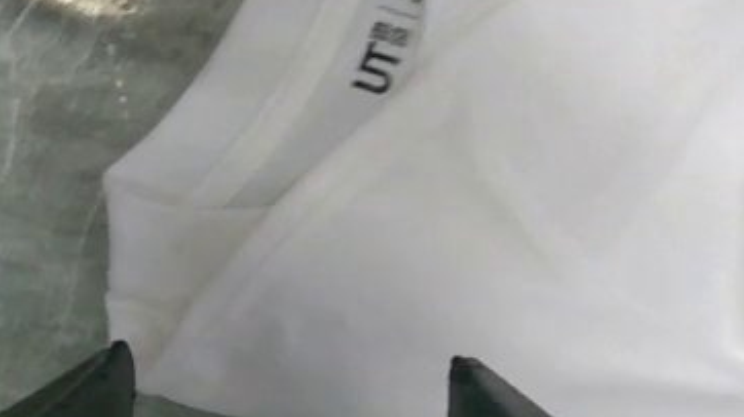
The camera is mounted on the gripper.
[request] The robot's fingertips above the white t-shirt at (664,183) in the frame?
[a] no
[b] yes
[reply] [a] no
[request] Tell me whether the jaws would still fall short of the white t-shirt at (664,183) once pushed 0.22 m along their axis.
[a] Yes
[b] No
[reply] [b] No
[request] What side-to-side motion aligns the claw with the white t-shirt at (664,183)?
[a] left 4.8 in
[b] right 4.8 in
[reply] [b] right 4.8 in
